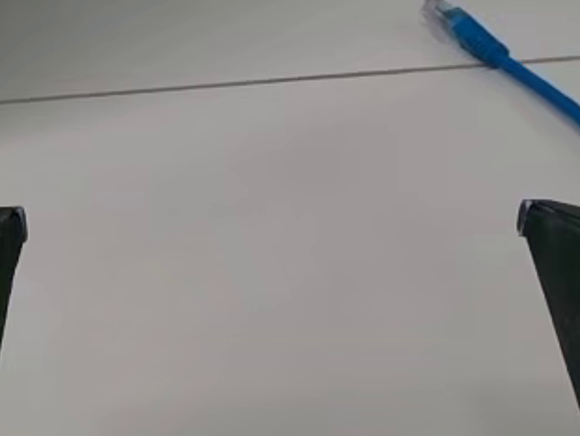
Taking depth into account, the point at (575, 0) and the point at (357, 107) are 12.0cm apart.
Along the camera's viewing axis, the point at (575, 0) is 31.3cm out.
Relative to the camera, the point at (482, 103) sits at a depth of 25.9cm.
